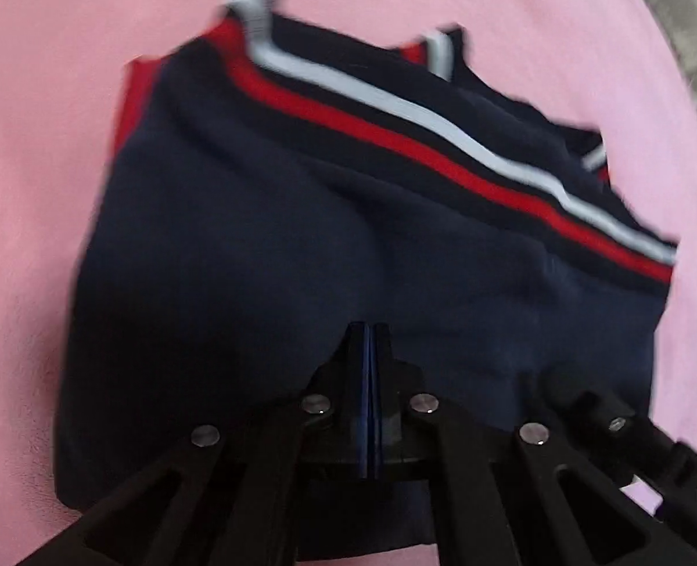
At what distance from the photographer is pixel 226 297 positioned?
12.5 cm

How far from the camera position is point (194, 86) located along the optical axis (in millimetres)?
121

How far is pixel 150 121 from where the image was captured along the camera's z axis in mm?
122

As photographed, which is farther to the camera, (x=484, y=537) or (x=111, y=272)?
(x=111, y=272)

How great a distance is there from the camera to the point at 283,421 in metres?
0.072

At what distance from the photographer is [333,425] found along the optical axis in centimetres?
7.5

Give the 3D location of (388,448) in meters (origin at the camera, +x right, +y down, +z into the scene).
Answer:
(0.008, 0.035, 0.068)

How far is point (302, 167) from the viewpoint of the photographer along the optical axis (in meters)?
0.137

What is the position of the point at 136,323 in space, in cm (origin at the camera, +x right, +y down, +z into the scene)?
(-7.7, 1.6, 11.4)

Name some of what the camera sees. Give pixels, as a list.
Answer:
- folded navy sweater (316, 245)
- pink bed cover (26, 100)

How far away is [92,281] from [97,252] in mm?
11

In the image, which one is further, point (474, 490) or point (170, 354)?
point (170, 354)

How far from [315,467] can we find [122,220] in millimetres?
111

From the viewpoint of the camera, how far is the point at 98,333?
0.109 m

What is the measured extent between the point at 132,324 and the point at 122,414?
0.118ft

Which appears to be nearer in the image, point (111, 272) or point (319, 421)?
point (319, 421)

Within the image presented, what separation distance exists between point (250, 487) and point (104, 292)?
0.098 meters

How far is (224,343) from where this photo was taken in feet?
0.407
